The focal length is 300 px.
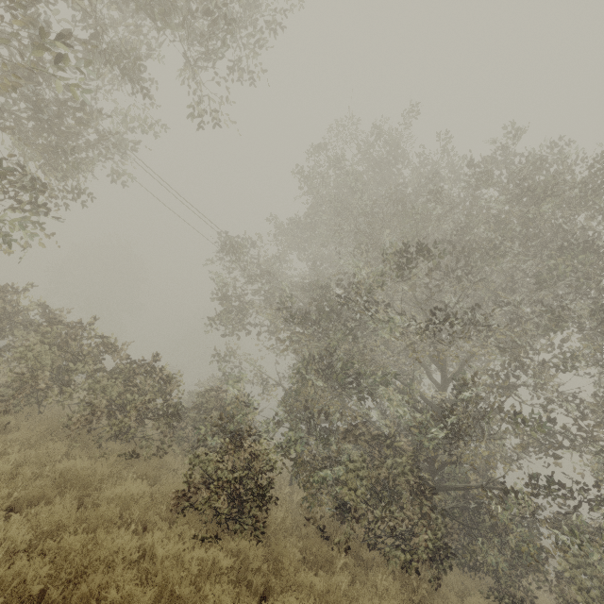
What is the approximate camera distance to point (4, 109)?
7.59 m

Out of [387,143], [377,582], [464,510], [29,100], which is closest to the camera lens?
[377,582]

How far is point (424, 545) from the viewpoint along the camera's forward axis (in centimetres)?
701

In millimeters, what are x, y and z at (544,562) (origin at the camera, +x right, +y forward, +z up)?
(6694, 8352, -7216)

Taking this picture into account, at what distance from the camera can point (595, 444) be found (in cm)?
782

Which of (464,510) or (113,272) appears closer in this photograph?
(464,510)

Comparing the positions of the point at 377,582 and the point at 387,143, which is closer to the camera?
the point at 377,582

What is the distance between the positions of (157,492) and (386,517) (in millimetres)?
5521

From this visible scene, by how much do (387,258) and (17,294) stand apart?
12.2 meters

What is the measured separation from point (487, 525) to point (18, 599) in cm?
1088

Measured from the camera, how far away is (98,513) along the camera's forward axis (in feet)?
16.0

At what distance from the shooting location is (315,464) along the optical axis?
8.61 meters

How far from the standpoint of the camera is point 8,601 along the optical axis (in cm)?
324

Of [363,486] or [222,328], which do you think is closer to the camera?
[363,486]

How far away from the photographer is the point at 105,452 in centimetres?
780

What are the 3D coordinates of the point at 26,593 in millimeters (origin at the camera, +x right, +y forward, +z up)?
(-3044, 3342, -3222)

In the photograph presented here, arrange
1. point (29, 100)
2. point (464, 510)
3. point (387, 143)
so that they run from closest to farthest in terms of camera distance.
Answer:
point (29, 100)
point (464, 510)
point (387, 143)

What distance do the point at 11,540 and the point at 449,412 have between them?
7832 millimetres

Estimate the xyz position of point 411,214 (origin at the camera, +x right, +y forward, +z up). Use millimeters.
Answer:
(3359, 9227, 2667)

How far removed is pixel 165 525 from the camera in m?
5.80
